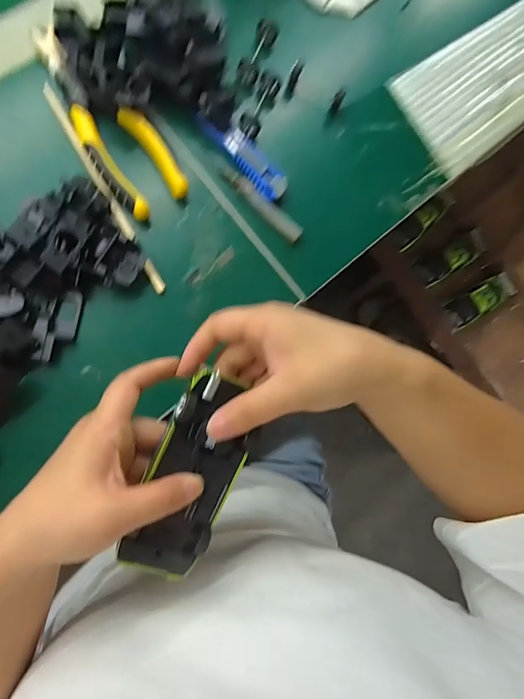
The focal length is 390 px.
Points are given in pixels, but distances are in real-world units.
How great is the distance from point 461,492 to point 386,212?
256mm

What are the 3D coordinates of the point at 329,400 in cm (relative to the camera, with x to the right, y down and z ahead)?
(3.8, 3.1, 22.9)

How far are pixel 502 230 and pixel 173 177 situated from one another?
0.617 meters

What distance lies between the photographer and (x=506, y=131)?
1.414 ft

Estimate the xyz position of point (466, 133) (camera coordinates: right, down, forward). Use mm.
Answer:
(199, -210, 416)

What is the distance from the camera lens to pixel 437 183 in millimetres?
405

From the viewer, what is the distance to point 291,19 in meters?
0.418

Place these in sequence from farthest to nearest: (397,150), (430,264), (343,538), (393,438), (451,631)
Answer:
(343,538) → (430,264) → (397,150) → (393,438) → (451,631)

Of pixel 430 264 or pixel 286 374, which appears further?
pixel 430 264

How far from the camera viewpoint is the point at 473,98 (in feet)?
1.385

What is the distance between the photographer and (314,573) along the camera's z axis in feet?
0.842

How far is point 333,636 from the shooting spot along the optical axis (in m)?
0.210

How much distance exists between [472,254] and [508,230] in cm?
12.3

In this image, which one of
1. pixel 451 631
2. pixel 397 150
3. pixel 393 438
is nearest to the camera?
pixel 451 631

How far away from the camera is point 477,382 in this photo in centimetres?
61.6

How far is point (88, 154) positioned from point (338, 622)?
379 millimetres

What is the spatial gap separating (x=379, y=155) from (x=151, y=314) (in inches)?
10.39

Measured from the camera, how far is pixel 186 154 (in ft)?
1.145

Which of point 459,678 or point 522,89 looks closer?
point 459,678

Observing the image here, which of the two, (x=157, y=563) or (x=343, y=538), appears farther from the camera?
(x=343, y=538)

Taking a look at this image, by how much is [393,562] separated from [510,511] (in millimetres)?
852

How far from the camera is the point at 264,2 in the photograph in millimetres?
404

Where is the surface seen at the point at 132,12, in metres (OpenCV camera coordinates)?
(-0.108, -0.273, 0.338)
